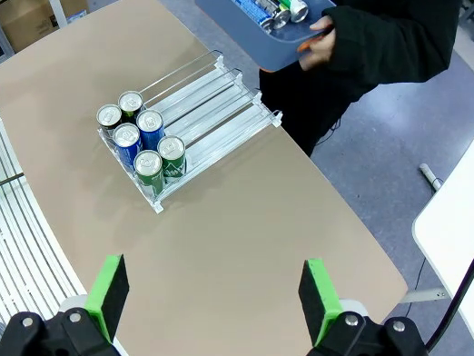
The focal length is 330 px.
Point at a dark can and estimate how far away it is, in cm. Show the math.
Location: (130, 101)
Edge pixels: (120, 109), (143, 105)
Size in the image = √((143 - 120)² + (109 - 105)²) = 23 px
Physical size ≈ 4.7 cm
Depth = focal length × physical size / size in the image = 330 × 4.7 / 23 = 67.4 cm
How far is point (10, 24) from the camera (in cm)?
160.6
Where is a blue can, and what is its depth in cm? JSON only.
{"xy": [126, 135], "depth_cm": 60.5}
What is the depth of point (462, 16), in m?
2.487
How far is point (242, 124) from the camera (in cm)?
78.7
